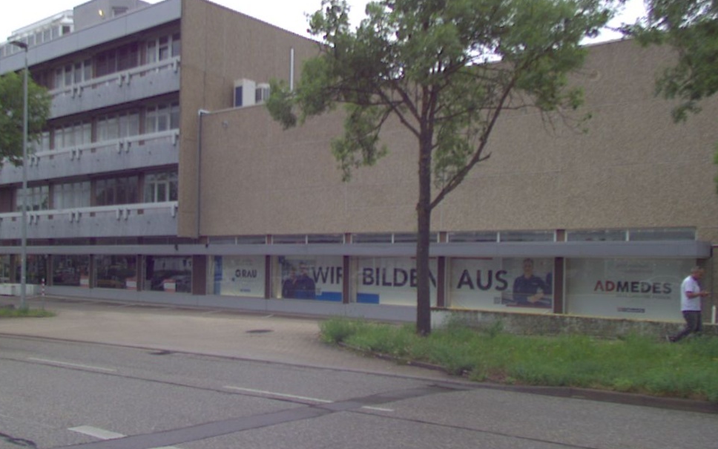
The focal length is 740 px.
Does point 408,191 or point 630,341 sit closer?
point 630,341

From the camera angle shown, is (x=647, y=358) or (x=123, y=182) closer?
(x=647, y=358)

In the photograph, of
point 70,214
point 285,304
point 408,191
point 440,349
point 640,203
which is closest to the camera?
point 440,349

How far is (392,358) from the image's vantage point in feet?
46.3

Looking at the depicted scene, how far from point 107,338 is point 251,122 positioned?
20192 millimetres

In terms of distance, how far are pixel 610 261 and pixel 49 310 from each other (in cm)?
2289

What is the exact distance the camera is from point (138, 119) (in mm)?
43564

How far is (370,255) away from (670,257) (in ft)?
36.1

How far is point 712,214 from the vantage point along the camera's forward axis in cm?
2591

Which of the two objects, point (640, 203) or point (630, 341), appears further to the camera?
point (640, 203)

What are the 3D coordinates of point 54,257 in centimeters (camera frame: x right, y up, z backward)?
(-2070, -212, -4818)

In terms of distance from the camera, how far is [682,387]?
34.1 feet

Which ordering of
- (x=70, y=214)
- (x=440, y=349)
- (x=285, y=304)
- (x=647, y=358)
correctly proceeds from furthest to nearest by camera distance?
1. (x=70, y=214)
2. (x=285, y=304)
3. (x=440, y=349)
4. (x=647, y=358)

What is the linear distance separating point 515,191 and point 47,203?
126ft

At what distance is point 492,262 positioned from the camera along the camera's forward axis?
102 ft

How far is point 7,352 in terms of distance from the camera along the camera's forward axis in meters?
15.9

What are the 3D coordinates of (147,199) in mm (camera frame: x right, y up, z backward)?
(-12713, 1498, -43509)

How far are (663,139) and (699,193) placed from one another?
2134mm

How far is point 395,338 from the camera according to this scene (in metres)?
14.4

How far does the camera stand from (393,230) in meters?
32.7

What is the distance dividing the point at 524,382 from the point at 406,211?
826 inches

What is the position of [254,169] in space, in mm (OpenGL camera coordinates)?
(-5398, 2746, -37772)

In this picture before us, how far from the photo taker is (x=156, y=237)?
40.3m
